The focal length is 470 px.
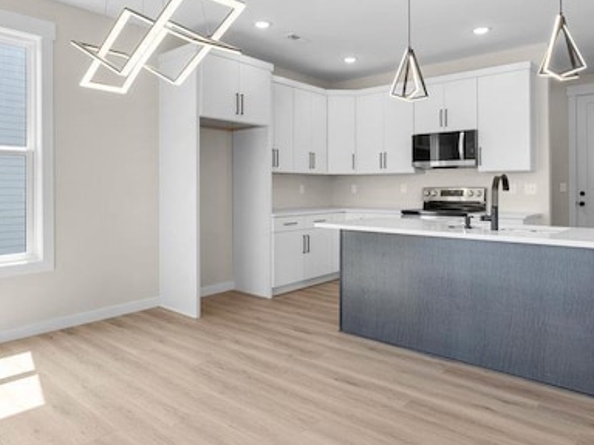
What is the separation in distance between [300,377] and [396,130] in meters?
3.57

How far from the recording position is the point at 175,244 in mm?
4411

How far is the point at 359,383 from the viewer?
2899mm

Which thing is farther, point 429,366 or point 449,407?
point 429,366

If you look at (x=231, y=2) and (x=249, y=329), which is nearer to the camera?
(x=231, y=2)

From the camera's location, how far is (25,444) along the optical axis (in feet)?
7.31

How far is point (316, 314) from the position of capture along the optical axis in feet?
14.5

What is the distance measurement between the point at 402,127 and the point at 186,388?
399cm

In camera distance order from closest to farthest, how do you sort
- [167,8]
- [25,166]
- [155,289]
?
[167,8] → [25,166] → [155,289]

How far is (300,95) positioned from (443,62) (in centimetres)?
177

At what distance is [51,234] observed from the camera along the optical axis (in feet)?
12.5

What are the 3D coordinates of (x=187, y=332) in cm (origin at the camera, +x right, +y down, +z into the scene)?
(-88, 88, 386)

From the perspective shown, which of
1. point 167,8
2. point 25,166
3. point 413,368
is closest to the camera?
point 167,8

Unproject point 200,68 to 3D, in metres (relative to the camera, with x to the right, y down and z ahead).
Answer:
(-0.88, -1.41, 4.18)

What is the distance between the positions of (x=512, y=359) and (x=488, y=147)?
2.74m

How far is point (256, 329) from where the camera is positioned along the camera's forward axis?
3.95 m

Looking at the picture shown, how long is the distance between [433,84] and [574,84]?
7.75 feet

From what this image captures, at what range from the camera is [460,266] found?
3.14m

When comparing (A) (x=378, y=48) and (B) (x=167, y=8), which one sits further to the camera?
(A) (x=378, y=48)

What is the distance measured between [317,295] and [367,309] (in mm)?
1544

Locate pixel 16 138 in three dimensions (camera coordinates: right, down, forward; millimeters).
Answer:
(-2244, -678, 3673)

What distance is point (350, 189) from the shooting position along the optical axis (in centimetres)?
655

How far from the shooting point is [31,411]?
8.31ft
